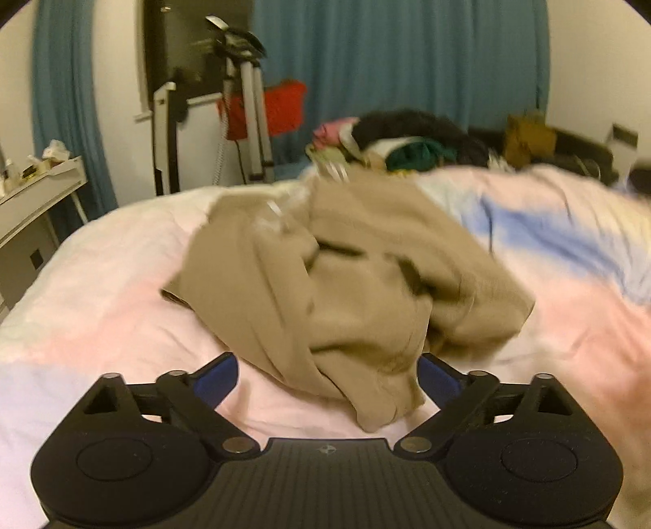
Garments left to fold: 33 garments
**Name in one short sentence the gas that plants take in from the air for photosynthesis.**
Plants take in carbon dioxide for photosynthesis.

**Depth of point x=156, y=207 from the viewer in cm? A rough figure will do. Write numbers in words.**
thirty-eight centimetres

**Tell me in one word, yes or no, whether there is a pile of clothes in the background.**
Yes

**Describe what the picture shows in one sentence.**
A black two-fingered gripper faces a crumpled tan garment lying on a bed with pastel bedding, with a pile of clothes and blue curtains behind it.

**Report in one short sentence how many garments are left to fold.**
There are 33 garments left to fold.

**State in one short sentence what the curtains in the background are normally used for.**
Curtains are normally used to cover windows for privacy and to block light.

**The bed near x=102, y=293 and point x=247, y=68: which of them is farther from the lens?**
point x=247, y=68

